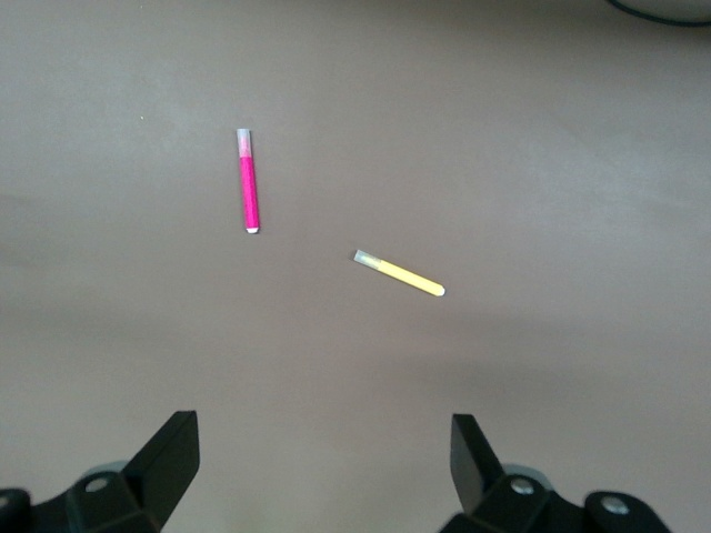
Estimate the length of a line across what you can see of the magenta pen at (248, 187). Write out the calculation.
Actual size ≈ 13.5 cm
Opposite edges: (242, 128), (253, 233)
Size in pixels = √((253 - 242)² + (233 - 128)²) = 106 px
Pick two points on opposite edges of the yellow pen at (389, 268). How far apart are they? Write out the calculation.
Actual size ≈ 13.2 cm
Opposite edges: (356, 255), (444, 292)
Size in pixels = √((444 - 356)² + (292 - 255)²) = 95 px
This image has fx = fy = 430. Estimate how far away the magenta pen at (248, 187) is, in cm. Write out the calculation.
Distance from the camera = focal length · actual size / size in pixels = 430 · 13.5 / 106 = 54.8 cm
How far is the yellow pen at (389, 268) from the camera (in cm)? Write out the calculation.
Distance from the camera = focal length · actual size / size in pixels = 430 · 13.2 / 95 = 59.7 cm
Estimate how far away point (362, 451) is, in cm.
62.4
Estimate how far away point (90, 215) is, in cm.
55.8
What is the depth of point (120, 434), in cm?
60.2
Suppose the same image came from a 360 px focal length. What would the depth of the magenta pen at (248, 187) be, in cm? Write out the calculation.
Distance from the camera = focal length · actual size / size in pixels = 360 · 13.5 / 106 = 45.8 cm
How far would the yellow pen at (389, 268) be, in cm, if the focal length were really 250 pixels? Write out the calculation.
Distance from the camera = focal length · actual size / size in pixels = 250 · 13.2 / 95 = 34.7 cm
